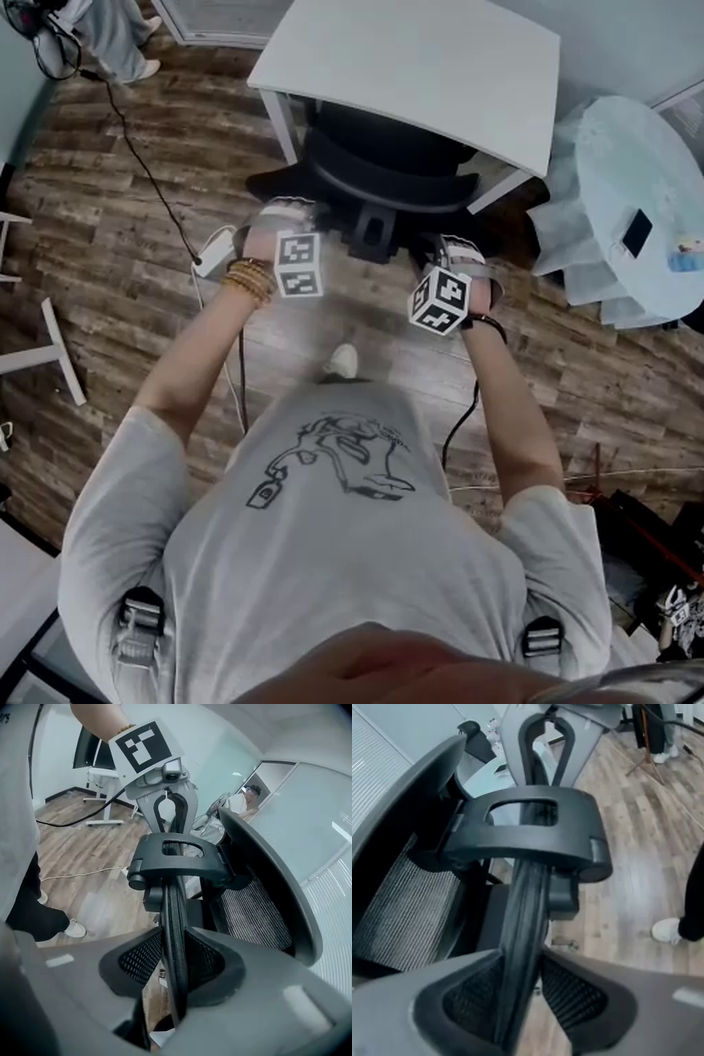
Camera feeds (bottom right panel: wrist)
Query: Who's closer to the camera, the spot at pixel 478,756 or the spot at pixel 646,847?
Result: spot at pixel 646,847
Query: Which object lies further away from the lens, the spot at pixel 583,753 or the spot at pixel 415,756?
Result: spot at pixel 415,756
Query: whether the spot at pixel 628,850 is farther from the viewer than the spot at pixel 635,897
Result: Yes
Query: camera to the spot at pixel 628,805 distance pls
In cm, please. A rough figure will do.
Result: 128
